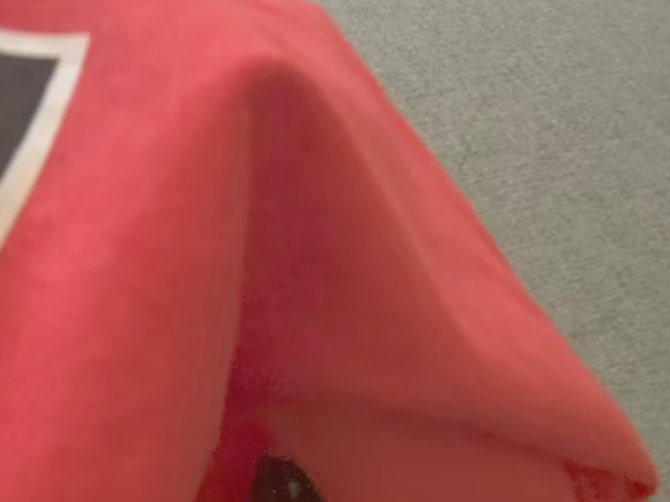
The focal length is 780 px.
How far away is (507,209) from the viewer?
0.908 feet

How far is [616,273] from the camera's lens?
0.28 metres

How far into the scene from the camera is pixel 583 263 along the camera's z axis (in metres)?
0.27

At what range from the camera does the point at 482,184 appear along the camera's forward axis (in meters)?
0.28
